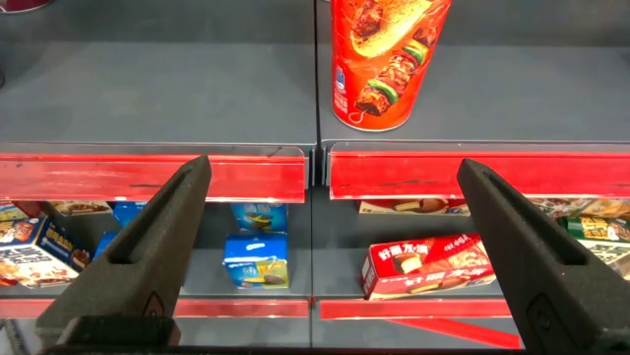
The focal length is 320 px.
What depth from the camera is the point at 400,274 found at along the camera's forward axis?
0.475 metres

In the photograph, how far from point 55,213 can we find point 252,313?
0.413 metres

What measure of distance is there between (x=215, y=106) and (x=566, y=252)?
246 mm

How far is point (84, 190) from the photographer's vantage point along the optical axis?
0.829 ft

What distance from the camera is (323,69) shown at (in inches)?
11.41

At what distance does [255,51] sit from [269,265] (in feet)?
0.986

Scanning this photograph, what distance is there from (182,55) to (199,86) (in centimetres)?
5.2

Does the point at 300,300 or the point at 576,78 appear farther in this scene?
the point at 300,300

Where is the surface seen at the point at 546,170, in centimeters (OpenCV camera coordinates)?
(17.7, -0.5, 24.2)

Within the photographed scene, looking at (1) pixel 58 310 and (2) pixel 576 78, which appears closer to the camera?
(1) pixel 58 310

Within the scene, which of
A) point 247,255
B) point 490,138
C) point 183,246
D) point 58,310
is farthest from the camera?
point 247,255

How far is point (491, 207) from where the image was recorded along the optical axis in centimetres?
10.2

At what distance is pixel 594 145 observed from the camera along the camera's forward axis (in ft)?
0.771

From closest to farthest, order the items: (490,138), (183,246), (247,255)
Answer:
1. (183,246)
2. (490,138)
3. (247,255)

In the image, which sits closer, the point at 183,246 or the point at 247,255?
the point at 183,246

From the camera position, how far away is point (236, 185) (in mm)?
249

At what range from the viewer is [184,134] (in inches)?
9.76

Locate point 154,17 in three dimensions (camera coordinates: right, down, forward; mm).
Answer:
(-175, -175, 351)

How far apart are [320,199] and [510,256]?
1.857 ft

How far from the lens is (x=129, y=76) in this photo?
0.955ft

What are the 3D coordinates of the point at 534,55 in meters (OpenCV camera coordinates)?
(0.206, -0.113, 0.298)

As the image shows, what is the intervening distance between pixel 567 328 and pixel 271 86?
25.3cm

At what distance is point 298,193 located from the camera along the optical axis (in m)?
0.250
